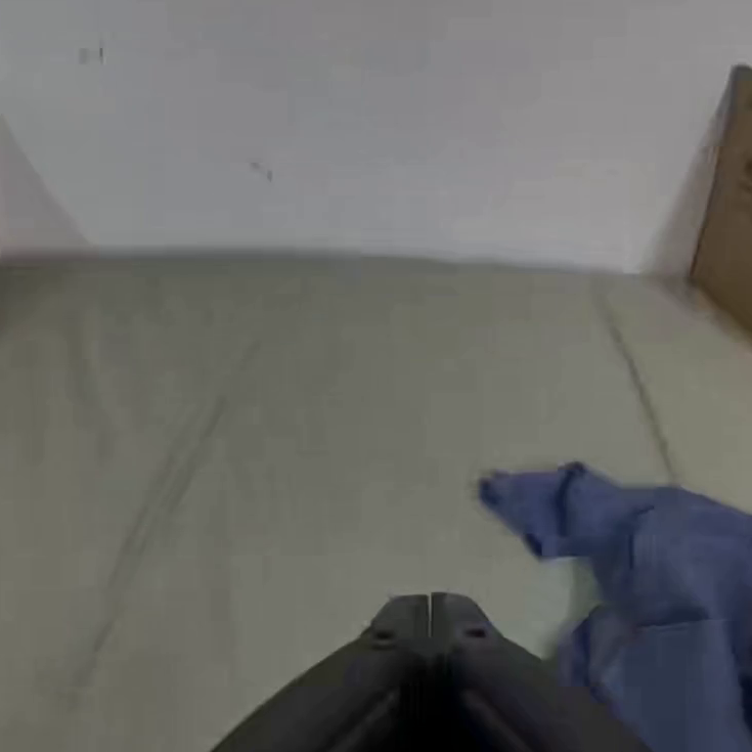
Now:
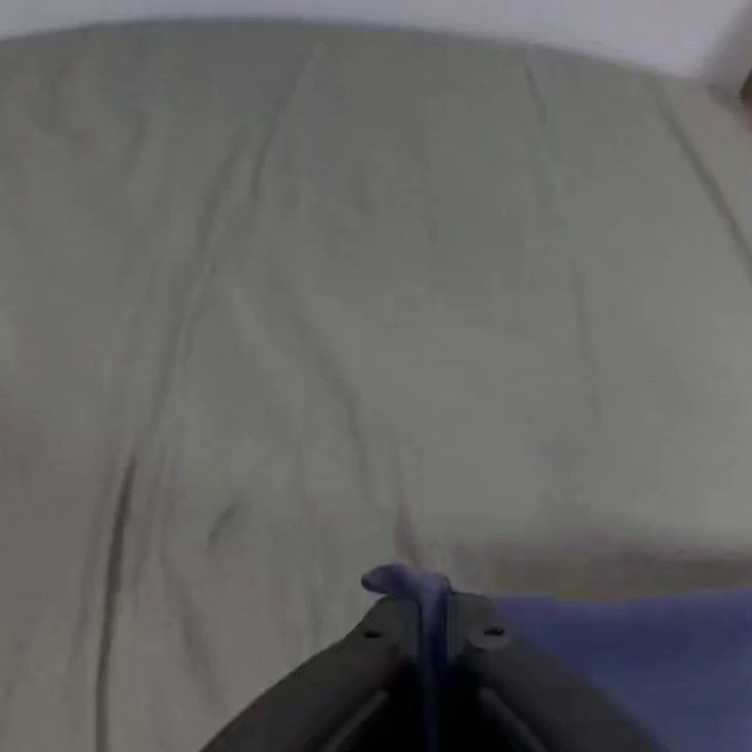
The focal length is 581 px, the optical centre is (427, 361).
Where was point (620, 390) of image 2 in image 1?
[501, 459]
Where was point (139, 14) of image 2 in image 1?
[213, 246]
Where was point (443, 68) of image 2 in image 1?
[423, 283]
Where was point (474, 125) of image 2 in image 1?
[435, 318]
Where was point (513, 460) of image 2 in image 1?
[414, 489]
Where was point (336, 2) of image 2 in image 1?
[351, 240]
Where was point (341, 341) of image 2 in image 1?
[319, 428]
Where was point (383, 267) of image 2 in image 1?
[353, 395]
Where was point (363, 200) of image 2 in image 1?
[348, 361]
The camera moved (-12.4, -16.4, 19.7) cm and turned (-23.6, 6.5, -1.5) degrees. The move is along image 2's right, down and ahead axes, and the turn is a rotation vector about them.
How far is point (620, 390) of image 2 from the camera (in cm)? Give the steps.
In image 1: (501, 459)
Lens distortion: small
Without the rotation = (501, 459) rotated by (23.6, -6.5, 1.5) degrees = (435, 217)
Parallax in x = 435 − 620 = -185 px
Pixels from centre = 435 − 427 = 8 px
Depth = (focal length × move right − pixels from centre × move ahead) / parallax = (581 × (-12.4) − 8 × 19.7) / (-185) = (-7204.4 − 157.6) / (-185) = -7362 / (-185) = 39.8 cm
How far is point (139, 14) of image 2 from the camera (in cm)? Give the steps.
In image 1: (213, 246)
Lens distortion: too large to triangulate
Depth by eye ≈ 63.2 cm
